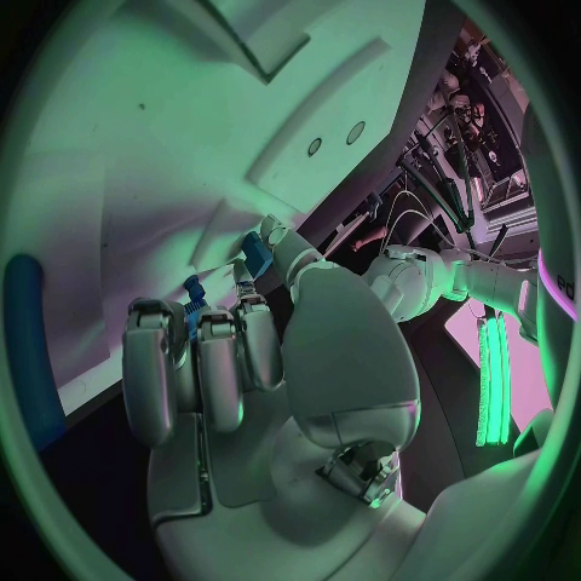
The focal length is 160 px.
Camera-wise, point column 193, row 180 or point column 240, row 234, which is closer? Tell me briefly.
Going with point column 193, row 180.
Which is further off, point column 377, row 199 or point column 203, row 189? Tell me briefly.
It would be point column 377, row 199.
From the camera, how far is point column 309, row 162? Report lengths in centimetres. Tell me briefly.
Close to 10.6 centimetres.
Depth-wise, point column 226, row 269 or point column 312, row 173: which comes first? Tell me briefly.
Point column 312, row 173 is closer.
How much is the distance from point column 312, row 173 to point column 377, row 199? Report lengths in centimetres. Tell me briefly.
About 116.1 centimetres, straight-line.
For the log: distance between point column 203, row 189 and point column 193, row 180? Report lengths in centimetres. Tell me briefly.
That's roughly 0.9 centimetres.
